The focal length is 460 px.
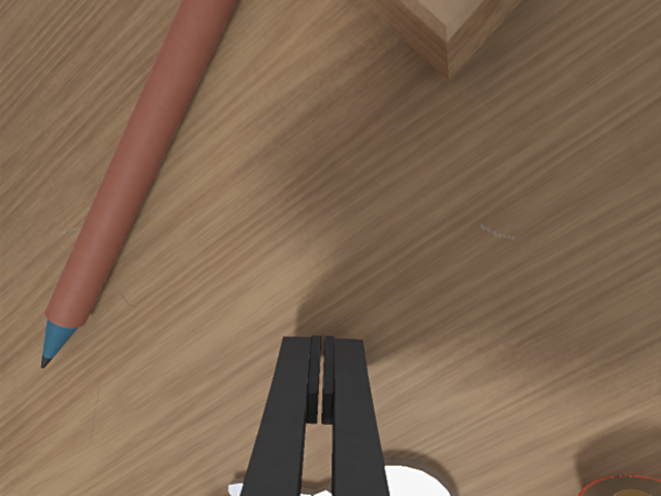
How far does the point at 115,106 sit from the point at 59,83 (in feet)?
0.060

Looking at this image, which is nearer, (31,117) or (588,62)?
(588,62)

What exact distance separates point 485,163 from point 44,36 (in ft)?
0.382

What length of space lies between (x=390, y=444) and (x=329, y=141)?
0.073 m

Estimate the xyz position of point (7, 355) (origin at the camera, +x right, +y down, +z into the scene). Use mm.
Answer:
(-97, 32, 139)

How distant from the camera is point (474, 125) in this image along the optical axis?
0.097m

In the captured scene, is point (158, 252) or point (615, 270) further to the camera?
point (158, 252)

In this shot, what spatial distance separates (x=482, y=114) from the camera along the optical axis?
0.096 m

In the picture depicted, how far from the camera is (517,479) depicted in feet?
0.340

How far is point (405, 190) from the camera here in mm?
102

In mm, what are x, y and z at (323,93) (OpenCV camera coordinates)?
(-2, -35, 104)

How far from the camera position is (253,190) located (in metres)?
0.111

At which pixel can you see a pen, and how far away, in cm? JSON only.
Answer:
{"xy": [134, 165], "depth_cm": 10.8}

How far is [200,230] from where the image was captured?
0.116 meters

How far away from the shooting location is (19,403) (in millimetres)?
140

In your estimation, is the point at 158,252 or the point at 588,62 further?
the point at 158,252

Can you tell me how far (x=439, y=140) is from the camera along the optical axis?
0.099 m

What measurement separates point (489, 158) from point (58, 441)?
0.144m
